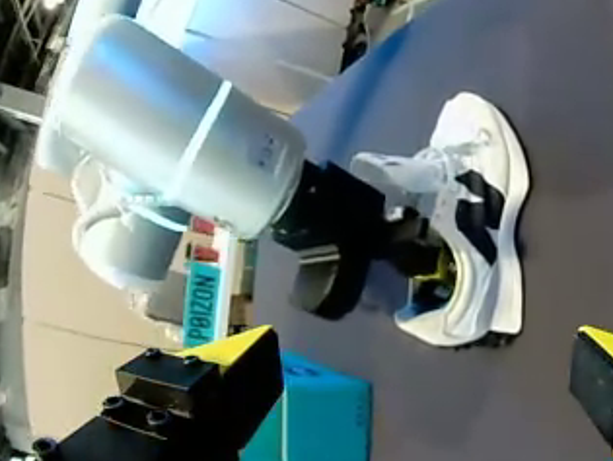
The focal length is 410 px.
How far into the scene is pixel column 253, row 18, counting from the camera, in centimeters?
About 243.5 centimeters from the camera.
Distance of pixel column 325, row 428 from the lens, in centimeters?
56.2 centimeters, roughly.
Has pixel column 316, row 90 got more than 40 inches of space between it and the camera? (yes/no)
Yes
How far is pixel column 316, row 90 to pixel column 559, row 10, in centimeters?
Around 236.9 centimeters.
